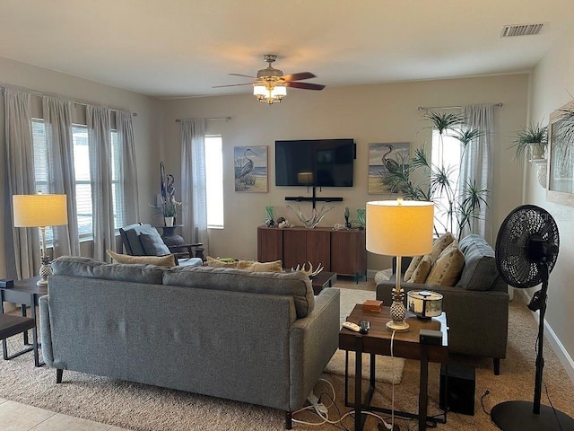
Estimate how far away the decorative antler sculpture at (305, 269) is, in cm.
418.8
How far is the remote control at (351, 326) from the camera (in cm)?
235.0
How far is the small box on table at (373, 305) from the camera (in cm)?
261.9
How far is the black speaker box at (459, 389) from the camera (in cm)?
257.0
